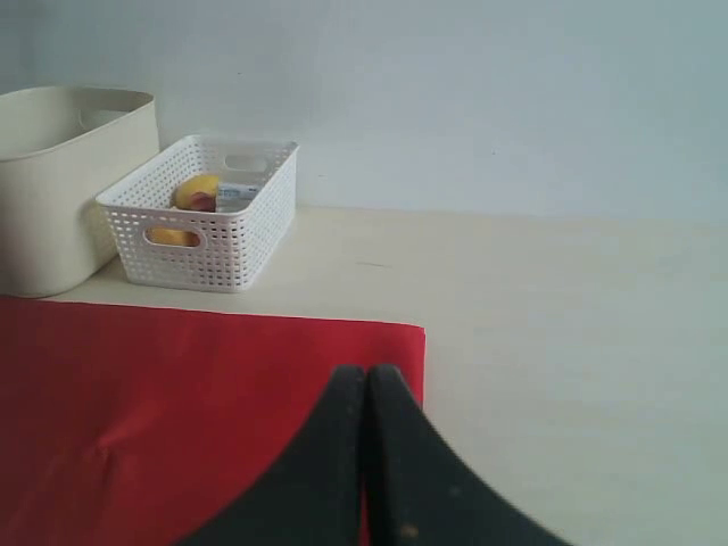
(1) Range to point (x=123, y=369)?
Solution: approximately 43.7 cm
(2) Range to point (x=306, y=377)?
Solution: approximately 42.7 cm
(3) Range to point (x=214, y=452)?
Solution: approximately 37.1 cm
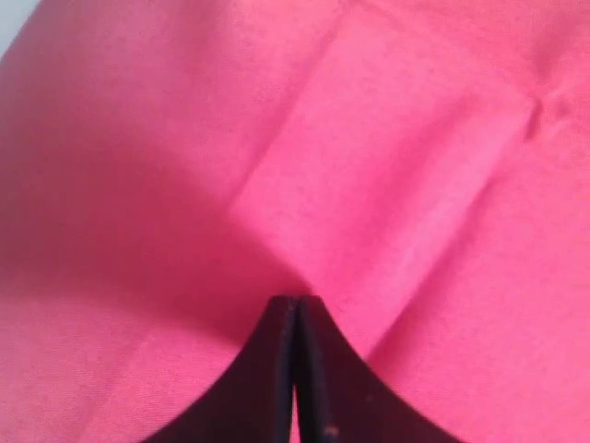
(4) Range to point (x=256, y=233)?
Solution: approximately 12.1 cm
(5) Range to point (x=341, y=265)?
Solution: approximately 12.1 cm
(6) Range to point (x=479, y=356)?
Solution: approximately 12.3 cm
